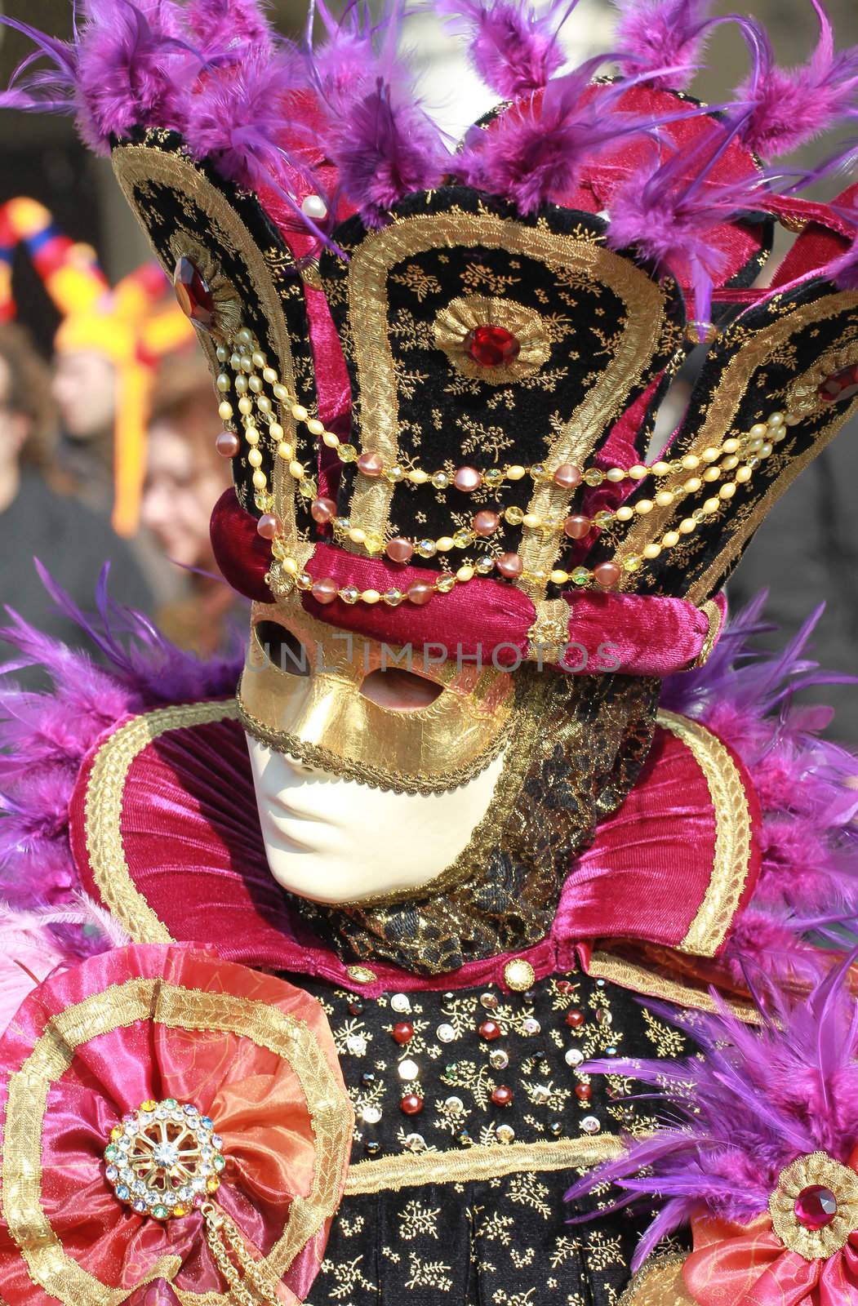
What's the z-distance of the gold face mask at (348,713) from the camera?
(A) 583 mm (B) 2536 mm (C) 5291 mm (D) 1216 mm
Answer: (D)
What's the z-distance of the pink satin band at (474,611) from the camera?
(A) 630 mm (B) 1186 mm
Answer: (B)
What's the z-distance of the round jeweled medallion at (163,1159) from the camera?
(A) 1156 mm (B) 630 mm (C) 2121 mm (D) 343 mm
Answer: (A)
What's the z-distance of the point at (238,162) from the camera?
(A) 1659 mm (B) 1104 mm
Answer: (B)
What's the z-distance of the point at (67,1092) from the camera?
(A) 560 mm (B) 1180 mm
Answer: (B)
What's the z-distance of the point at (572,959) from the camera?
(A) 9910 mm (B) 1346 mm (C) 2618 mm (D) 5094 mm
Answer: (B)
